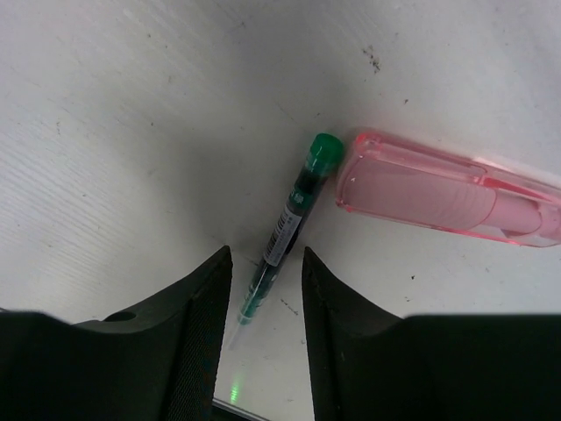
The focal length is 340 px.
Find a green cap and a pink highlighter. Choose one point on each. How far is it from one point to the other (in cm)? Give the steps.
Green cap: at (326, 153), depth ≈ 10.8 cm
Pink highlighter: at (394, 179), depth ≈ 10.7 cm
Gap across the image ≈ 2.3 cm
Depth gap = 10.8 - 10.7 = 0.1 cm
Total distance = √(gap across the image² + depth gap²) = √(2.3² + 0.1²) = 2.3 cm
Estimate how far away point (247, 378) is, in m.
0.248
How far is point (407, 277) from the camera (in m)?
0.154
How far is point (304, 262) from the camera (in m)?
0.131
